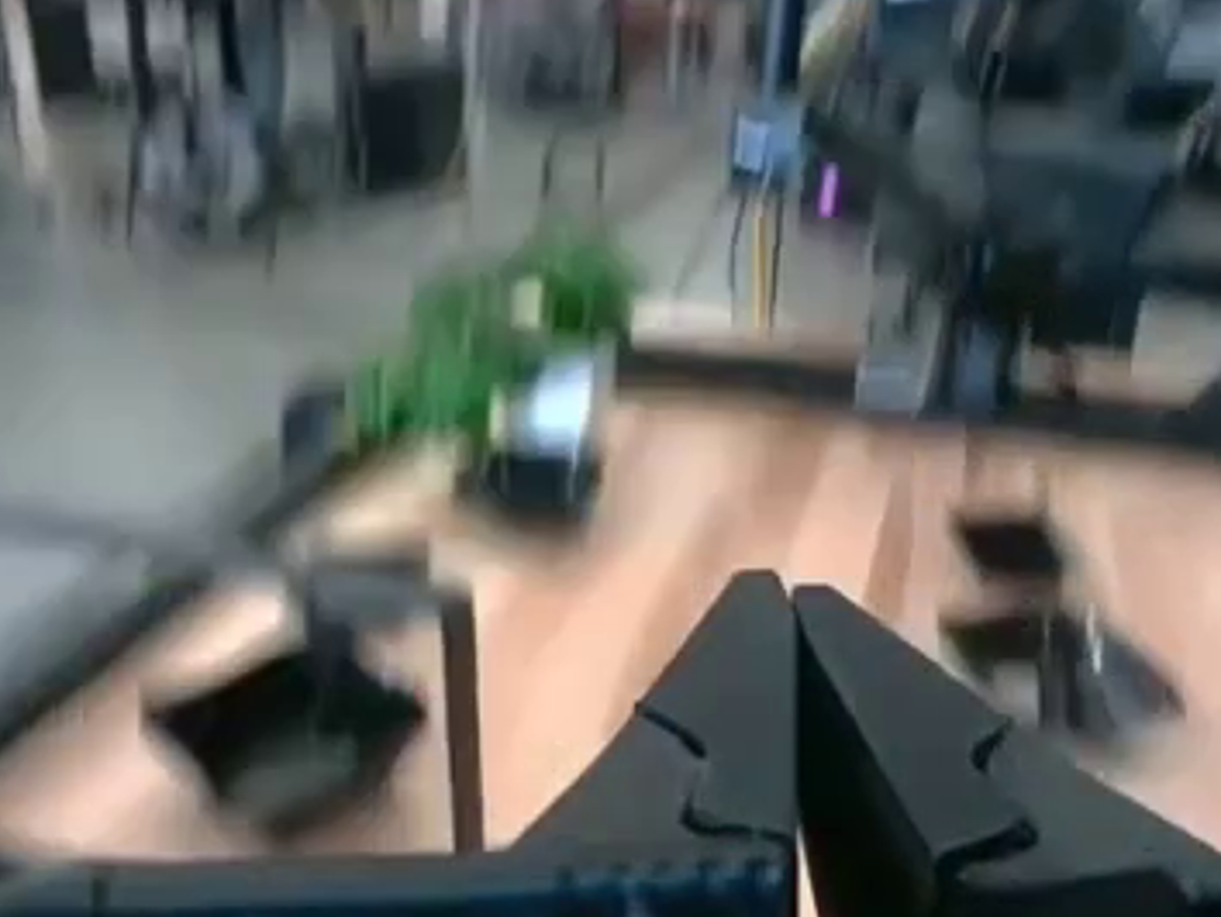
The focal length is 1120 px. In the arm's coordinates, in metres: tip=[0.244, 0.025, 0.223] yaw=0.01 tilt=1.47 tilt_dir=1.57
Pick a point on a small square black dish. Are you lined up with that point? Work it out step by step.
Small square black dish: at (1008, 542)
Where the gripper would land if lowered straight down: below the image
Gap right in the image ≈ 0.134 m
Gap up in the image ≈ 0.346 m
Image right, in the arm's axes = (cos(yaw), sin(yaw)) = (cos(0.01), sin(0.01)) = (1.000, 0.010)
Image up, in the arm's axes = (-sin(yaw), cos(yaw)) = (-0.010, 1.000)
Move = gap right * image right + gap up * image up = 0.134 * (1.000, 0.010) + 0.346 * (-0.010, 1.000) = (0.131, 0.347) m
New position = tip + move = (0.244, 0.025) + (0.131, 0.347) = (0.375, 0.372) m
Length of the move = sqrt(0.131^2 + 0.347^2) = 0.371 m
Lined up (within 0.02 m)? 0.371 >= 0.02, so no
